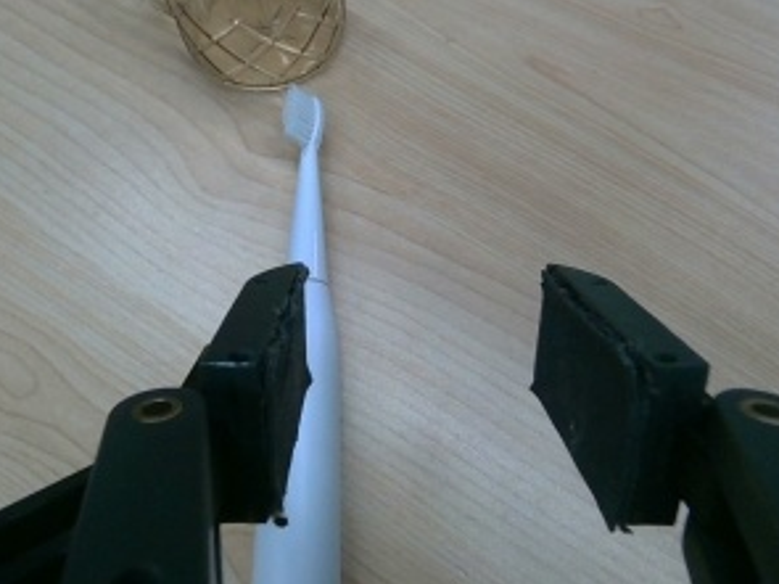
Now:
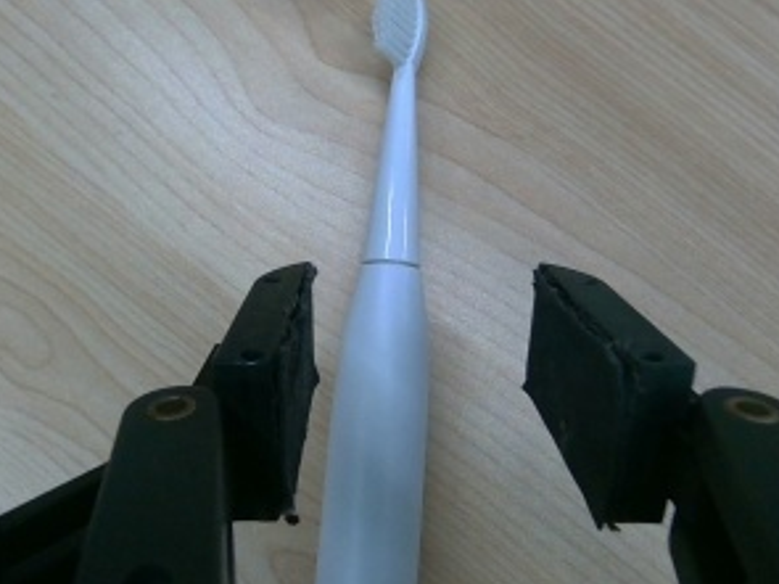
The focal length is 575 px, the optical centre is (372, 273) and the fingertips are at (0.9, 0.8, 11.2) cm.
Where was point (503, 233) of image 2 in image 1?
[394, 261]
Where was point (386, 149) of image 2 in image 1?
[297, 204]
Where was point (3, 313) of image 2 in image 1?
out of view
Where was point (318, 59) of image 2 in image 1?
[248, 151]
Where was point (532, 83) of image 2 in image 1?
[409, 154]
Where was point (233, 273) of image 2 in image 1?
[187, 310]
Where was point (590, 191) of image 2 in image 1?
[460, 226]
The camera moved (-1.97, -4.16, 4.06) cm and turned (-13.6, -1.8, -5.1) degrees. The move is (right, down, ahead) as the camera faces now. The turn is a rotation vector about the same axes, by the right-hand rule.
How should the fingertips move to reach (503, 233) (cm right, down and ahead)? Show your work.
Same point in image 1: (394, 261)
Lens distortion: small
With the camera's turn undone = (394, 261) rotated by (13.6, 1.8, 5.1) degrees = (420, 124)
Parallax in y = 124 - 233 = -109 px
Pixels from centre = 124 - 273 = -149 px
Depth = (focal length * move down - pixels from centre * move ahead) / parallax = (575 * (-4.16) - (-149) * 4.06) / (-109) = (-2392 - (-604.94)) / (-109) = -1787.06 / (-109) = 16.4 cm
Right of the camera = (x - centre x) * depth / focal length = (503 - 372) * 16.4 / 575 = 3.7 cm
Down from the camera = (y - centre y) * depth / focal length = (233 - 273) * 16.4 / 575 = -1.1 cm
From the fingertips = (right, down, depth) - fingertips = (3.7, -1.1, 16.4) - (0.9, 0.8, 11.2) = (2.8, -1.9, 5.2) cm
Between the fingers? no
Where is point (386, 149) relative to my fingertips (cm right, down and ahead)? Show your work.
Same point in image 1: (297, 204)
Lens distortion: small
With the camera's turn undone = (297, 204) rotated by (13.6, 1.8, 5.1) degrees = (324, 53)
Parallax in y = 53 - 149 = -96 px
Pixels from centre = 53 - 273 = -220 px
Depth = (focal length * move down - pixels from centre * move ahead) / parallax = (575 * (-4.16) - (-220) * 4.06) / (-96) = (-2392 - (-893.2)) / (-96) = -1498.8 / (-96) = 15.6 cm
Right of the camera = (x - centre x) * depth / focal length = (386 - 372) * 15.6 / 575 = 0.4 cm
Down from the camera = (y - centre y) * depth / focal length = (149 - 273) * 15.6 / 575 = -3.4 cm
From the fingertips = (right, down, depth) - fingertips = (0.4, -3.4, 15.6) - (0.9, 0.8, 11.2) = (-0.5, -4.2, 4.4) cm
Between the fingers? no
